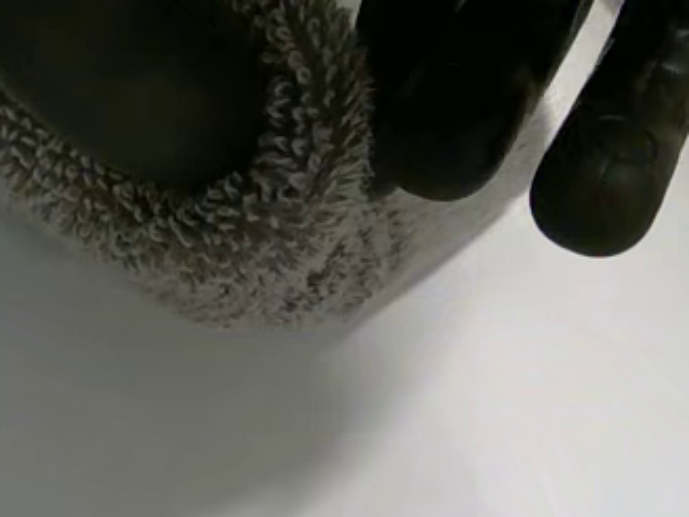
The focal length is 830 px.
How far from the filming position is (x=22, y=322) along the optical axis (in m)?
0.14

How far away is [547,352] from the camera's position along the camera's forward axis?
0.837ft

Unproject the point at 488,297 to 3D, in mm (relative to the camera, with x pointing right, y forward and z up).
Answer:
(43, 249, -12)

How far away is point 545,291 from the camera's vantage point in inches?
10.93

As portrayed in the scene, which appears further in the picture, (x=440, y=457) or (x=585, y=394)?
(x=585, y=394)

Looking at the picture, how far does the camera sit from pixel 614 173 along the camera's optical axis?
0.357ft

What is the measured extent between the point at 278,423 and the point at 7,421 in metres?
0.05

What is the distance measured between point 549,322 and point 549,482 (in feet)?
0.21

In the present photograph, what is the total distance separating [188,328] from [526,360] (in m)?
0.12

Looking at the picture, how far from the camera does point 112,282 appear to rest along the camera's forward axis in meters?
0.16

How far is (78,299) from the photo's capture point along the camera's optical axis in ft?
0.49

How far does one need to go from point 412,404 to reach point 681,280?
0.23 metres

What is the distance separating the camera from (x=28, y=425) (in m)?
0.13

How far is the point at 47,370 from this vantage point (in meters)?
0.14

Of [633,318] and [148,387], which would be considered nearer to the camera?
[148,387]

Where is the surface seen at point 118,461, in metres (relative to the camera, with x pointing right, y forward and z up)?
(-0.038, 0.137, -0.034)

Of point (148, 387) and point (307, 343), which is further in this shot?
point (307, 343)

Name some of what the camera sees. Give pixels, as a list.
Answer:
- towel (280,160)
